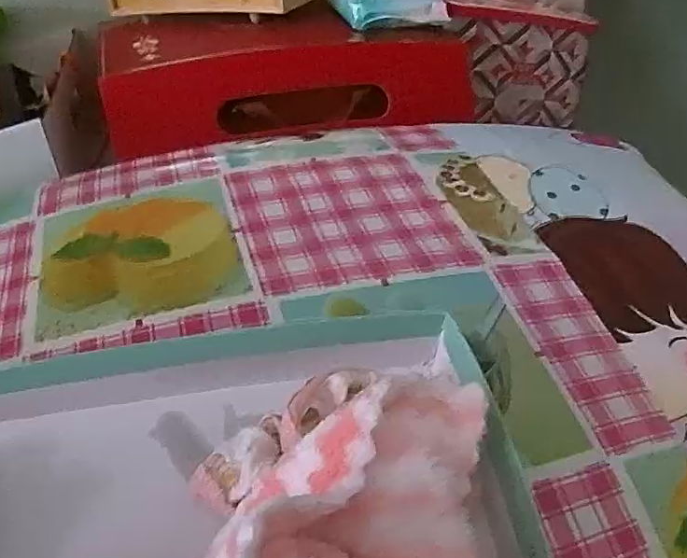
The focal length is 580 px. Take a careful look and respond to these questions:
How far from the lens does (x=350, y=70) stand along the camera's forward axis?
492mm

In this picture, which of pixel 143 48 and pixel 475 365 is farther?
pixel 143 48

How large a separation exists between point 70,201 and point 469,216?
25.0cm

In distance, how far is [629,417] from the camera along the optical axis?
0.237 metres

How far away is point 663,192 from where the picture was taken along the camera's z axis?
392mm

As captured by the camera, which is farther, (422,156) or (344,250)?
(422,156)

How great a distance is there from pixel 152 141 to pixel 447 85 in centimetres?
27.0

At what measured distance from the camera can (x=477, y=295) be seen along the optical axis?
291 millimetres

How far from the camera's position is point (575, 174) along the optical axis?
389 mm

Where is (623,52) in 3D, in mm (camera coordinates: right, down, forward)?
(466, -400, 816)

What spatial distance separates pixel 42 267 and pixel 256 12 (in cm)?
35.1

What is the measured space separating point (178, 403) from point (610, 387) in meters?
0.199

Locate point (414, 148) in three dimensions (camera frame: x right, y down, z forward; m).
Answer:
(0.053, -0.095, 0.406)

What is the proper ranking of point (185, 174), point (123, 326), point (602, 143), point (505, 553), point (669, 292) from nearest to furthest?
1. point (505, 553)
2. point (123, 326)
3. point (669, 292)
4. point (185, 174)
5. point (602, 143)

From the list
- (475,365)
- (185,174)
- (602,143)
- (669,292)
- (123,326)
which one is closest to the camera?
(475,365)

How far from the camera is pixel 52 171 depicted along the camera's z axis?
0.412 m

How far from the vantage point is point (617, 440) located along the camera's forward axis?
226 mm

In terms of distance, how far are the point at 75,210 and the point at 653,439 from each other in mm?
348

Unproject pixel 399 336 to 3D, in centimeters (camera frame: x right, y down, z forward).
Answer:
(2.3, 2.3, 23.8)

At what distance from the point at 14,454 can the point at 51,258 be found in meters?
0.137

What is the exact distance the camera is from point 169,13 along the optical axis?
541 millimetres

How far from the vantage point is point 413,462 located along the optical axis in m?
0.172

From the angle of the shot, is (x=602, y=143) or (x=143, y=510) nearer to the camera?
(x=143, y=510)
